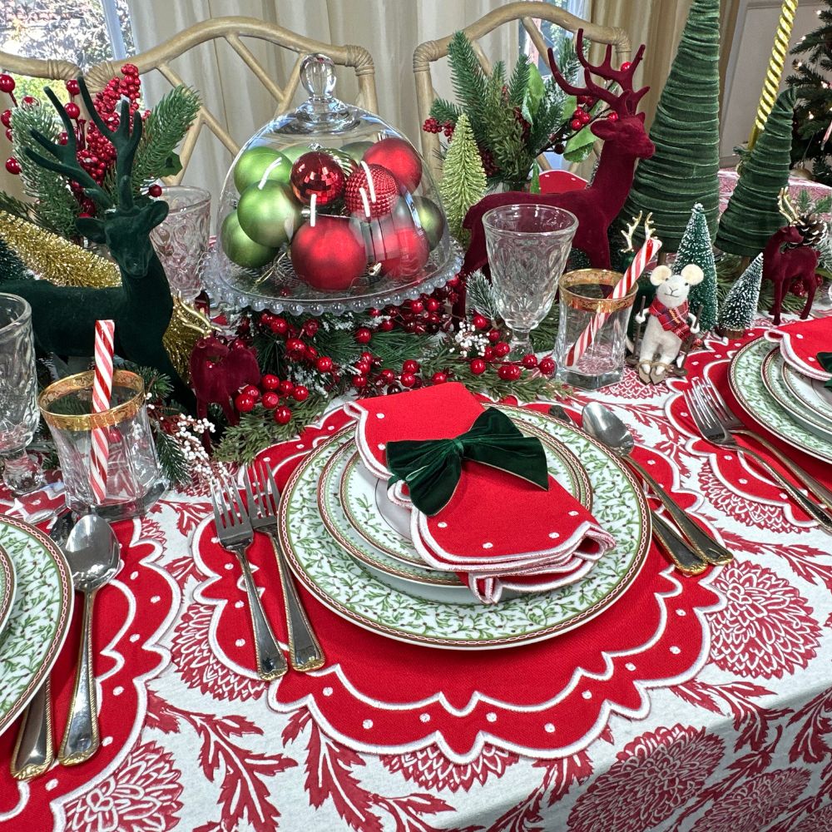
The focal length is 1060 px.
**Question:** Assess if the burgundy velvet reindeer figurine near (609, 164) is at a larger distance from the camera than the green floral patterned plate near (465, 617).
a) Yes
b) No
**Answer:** a

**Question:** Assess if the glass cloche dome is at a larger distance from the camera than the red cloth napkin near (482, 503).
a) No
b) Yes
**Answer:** b

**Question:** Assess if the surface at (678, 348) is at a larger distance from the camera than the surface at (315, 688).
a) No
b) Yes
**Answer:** b

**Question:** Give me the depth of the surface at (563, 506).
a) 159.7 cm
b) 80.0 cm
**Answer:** b

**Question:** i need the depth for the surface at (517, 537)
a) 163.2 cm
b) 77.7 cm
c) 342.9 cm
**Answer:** b

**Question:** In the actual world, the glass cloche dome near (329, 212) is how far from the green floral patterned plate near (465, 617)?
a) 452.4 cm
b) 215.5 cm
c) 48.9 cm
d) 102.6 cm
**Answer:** c

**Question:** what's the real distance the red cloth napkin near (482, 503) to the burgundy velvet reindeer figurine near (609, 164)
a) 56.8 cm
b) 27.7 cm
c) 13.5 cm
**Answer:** a

